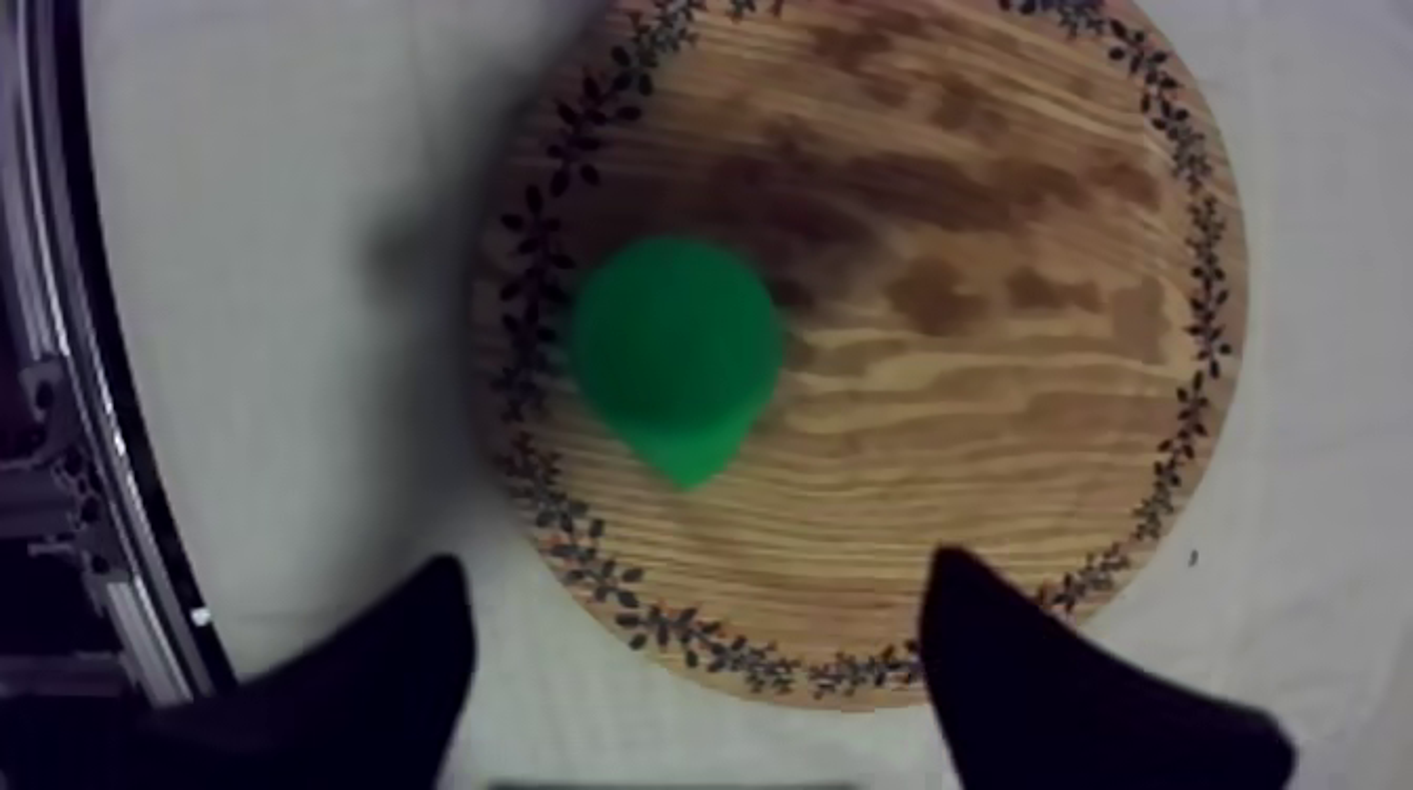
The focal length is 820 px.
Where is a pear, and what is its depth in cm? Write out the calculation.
Pixel: (680, 354)
Endpoints: (595, 269), (755, 418)
Apparent size = √((755 - 595)² + (418 - 269)²) = 219 px
Actual size ≈ 6.0 cm
Distance from the camera = focal length × actual size / apparent size = 820 × 6.0 / 219 = 22.5 cm
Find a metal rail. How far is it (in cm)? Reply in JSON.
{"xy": [64, 421], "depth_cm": 23.2}
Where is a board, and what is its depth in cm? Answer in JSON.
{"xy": [991, 379], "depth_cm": 29.2}
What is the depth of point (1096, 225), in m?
0.28
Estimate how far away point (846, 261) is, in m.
0.27
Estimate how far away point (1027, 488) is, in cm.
30.6
